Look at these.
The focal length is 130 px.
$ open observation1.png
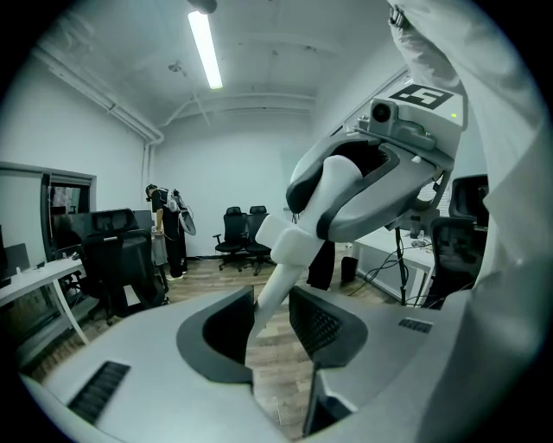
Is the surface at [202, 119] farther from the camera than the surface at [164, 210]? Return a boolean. true
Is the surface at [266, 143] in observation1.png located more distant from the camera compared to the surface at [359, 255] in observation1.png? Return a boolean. true
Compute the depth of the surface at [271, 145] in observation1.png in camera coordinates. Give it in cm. 266 cm
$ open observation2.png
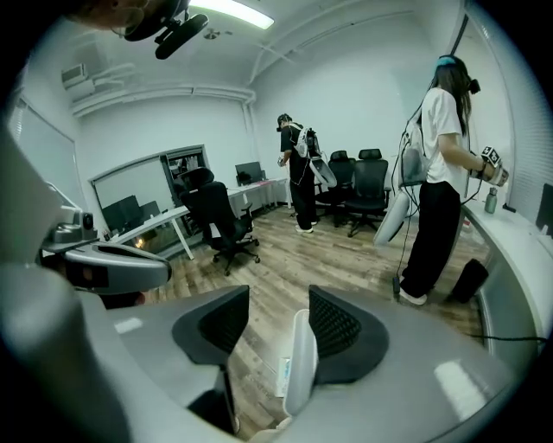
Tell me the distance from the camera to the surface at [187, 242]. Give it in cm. 232 cm
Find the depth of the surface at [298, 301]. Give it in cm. 97 cm
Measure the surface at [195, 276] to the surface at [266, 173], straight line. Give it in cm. 282 cm
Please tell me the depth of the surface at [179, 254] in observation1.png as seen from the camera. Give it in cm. 187 cm
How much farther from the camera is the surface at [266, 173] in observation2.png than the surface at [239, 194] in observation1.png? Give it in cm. 64 cm
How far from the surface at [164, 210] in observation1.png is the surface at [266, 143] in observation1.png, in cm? 241 cm
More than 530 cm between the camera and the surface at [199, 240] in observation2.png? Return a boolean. false
